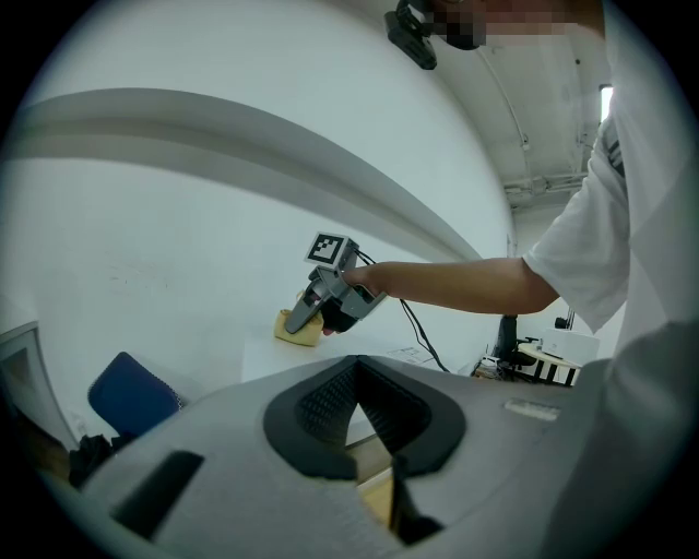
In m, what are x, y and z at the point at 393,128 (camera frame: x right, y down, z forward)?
(0.159, -0.570, 0.483)

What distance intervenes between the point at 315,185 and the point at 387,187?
0.26 meters

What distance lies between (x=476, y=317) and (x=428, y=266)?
1.79 meters

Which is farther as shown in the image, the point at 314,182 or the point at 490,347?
the point at 490,347

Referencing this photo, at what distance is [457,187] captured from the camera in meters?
0.77

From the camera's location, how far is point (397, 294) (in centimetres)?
26.7

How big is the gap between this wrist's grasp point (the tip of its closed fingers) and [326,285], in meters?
0.16

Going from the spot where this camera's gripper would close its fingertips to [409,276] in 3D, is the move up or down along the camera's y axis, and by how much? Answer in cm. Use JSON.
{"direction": "up", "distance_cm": 5.7}

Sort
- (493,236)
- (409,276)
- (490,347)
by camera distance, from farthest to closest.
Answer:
(490,347), (493,236), (409,276)

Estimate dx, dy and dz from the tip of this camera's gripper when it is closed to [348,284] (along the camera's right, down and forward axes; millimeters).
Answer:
(-12, -44, 159)

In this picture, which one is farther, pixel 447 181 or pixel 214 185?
pixel 447 181

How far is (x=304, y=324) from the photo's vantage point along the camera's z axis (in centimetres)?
26.9

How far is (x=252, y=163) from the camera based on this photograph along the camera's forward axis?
0.40 m

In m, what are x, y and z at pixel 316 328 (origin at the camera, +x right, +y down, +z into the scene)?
(-0.060, 0.084, 0.272)

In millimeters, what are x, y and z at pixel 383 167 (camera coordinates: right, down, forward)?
(105, -362, 470)

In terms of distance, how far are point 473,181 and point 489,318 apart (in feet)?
6.09

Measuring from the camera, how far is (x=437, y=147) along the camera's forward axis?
2.131ft

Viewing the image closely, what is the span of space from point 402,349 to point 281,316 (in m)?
0.31

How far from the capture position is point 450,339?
115.8cm

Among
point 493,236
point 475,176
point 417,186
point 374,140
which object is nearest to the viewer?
point 374,140

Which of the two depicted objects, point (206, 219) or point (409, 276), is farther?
point (206, 219)

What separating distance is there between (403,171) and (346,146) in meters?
0.24

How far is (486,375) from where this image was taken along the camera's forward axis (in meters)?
1.53

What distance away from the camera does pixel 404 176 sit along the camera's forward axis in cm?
52.3

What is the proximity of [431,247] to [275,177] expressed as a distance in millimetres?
881

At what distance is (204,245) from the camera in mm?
360

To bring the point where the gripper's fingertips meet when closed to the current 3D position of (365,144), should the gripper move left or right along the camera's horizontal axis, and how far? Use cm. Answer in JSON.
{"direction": "right", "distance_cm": 3.4}
